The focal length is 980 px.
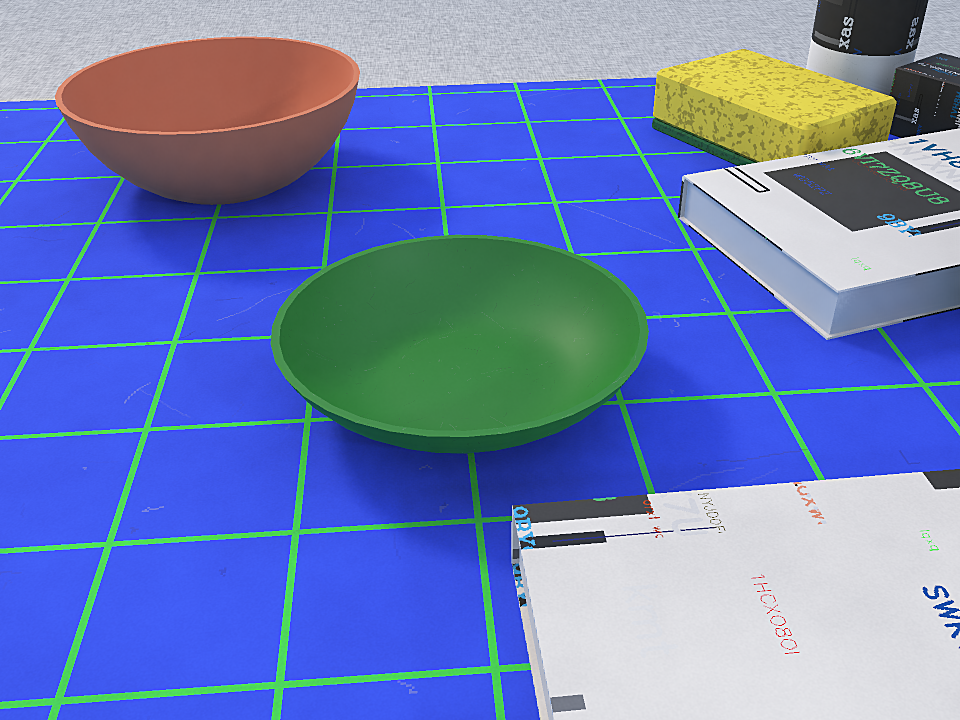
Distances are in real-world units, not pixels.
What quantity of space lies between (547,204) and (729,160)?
11.4 centimetres

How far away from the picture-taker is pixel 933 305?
40.3 centimetres

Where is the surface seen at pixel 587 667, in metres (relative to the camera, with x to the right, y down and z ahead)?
(0.025, 0.073, 0.232)

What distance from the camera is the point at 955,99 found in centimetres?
52.9

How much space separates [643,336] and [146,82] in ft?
1.143

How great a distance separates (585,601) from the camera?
24.8 cm

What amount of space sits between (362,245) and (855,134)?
263mm

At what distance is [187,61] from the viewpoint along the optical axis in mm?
554

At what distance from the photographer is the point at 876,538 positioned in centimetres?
26.6

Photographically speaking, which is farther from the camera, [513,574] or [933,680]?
[513,574]

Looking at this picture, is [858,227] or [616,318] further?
[858,227]

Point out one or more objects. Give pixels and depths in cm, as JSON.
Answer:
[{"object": "bowl", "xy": [459, 341], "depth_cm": 38.4}]

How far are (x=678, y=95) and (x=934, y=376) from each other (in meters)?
0.247

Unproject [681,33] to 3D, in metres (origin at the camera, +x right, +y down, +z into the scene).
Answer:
(0.663, -1.074, 3.223)

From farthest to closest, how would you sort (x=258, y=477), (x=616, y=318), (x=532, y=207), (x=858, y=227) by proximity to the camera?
1. (x=532, y=207)
2. (x=858, y=227)
3. (x=616, y=318)
4. (x=258, y=477)

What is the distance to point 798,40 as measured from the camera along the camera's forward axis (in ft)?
10.317

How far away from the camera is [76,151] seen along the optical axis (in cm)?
56.1

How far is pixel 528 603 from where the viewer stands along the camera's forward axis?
0.894ft
